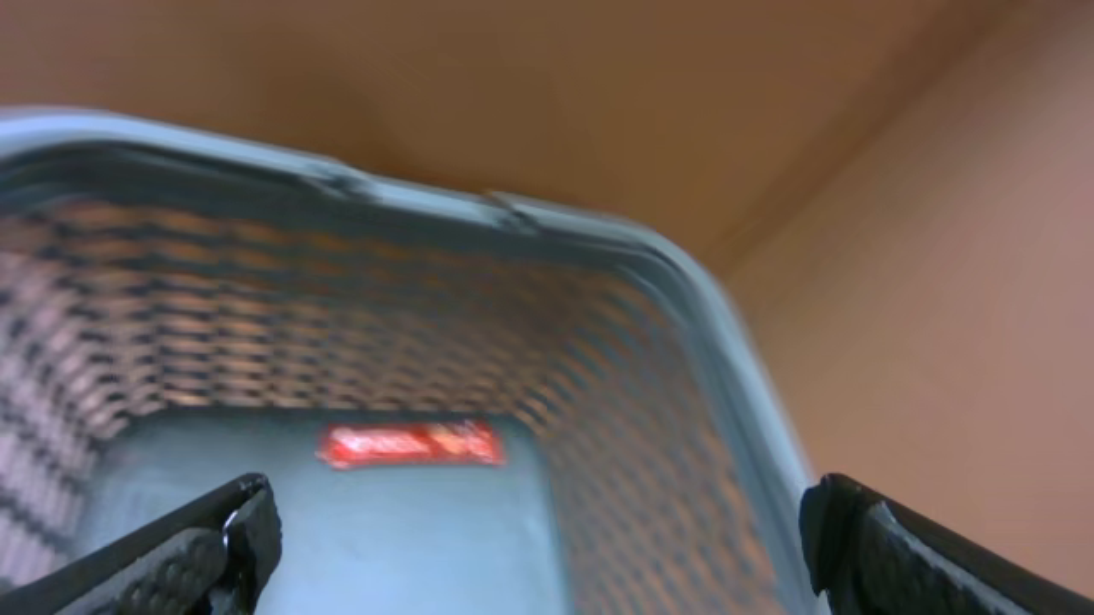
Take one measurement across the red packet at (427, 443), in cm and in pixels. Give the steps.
Real size ≈ 15.9 cm
Opposite edges: (320, 447), (499, 441)
Apparent size = √((499 − 320)² + (447 − 441)²) = 179 px
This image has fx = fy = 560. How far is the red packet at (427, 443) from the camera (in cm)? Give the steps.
Depth = focal length × real size / apparent size = 560 × 15.9 / 179 = 49.7 cm
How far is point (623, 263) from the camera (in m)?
0.395
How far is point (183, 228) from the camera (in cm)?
29.2
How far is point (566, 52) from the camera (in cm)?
38.8
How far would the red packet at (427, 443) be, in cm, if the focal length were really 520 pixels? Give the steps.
Depth = focal length × real size / apparent size = 520 × 15.9 / 179 = 46.2 cm
